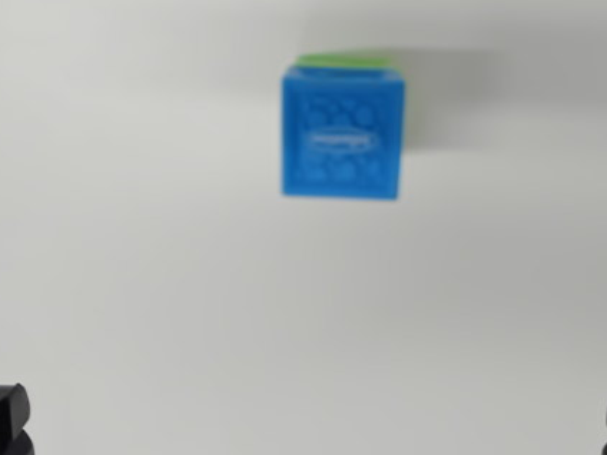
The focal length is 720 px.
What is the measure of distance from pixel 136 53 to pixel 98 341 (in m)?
0.184

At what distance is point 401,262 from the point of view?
17.38 inches

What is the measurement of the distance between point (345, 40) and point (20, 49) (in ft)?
0.603

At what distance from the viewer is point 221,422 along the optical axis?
1.583 feet

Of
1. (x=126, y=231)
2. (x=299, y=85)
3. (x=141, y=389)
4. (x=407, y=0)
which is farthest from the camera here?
(x=141, y=389)

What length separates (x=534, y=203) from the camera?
425 mm

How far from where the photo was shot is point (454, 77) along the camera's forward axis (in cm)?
40.7

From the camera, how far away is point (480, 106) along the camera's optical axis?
411 mm

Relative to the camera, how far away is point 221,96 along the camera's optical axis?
419 millimetres

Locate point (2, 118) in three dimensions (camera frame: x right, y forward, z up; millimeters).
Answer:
(-175, 431, 64)

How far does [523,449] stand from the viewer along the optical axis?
475mm

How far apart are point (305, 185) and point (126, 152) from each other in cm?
15.3

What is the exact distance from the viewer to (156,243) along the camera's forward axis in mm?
448

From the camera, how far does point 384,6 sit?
398 millimetres

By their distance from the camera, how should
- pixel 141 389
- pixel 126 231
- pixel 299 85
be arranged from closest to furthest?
pixel 299 85
pixel 126 231
pixel 141 389

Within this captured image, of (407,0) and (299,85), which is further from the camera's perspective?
(407,0)

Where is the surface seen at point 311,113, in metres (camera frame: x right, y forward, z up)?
(0.003, 0.315, 0.050)

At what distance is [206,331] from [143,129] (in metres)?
0.132

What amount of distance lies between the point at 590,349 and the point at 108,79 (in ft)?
1.099

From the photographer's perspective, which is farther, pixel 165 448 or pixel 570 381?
pixel 165 448

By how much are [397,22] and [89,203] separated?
0.692 ft

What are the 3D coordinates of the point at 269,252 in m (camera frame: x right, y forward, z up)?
(-0.021, 0.445, -0.015)

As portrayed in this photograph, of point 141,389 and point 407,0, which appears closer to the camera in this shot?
point 407,0
